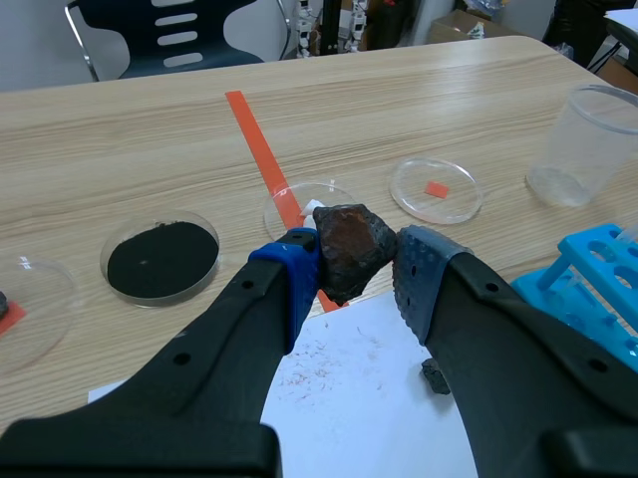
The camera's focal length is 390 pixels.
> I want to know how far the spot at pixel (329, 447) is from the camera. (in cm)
23.3cm
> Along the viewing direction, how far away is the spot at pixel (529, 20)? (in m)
1.741m
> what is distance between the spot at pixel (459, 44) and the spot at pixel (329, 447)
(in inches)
24.8in
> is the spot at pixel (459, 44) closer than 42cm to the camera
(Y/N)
N
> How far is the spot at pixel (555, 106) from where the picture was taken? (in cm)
52.3cm
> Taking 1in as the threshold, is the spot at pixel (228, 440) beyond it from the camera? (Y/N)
Y
